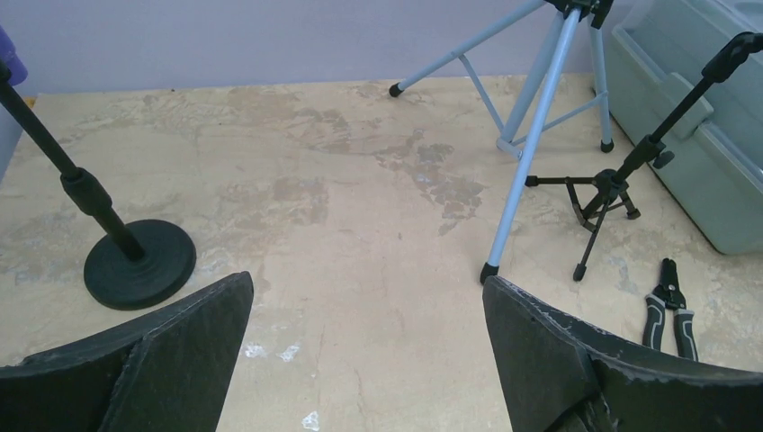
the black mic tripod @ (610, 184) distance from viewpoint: 47.3 centimeters
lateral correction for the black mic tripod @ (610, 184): Right
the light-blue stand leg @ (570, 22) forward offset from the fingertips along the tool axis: 32.8 centimeters
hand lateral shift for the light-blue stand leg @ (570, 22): Right 19.5 centimeters
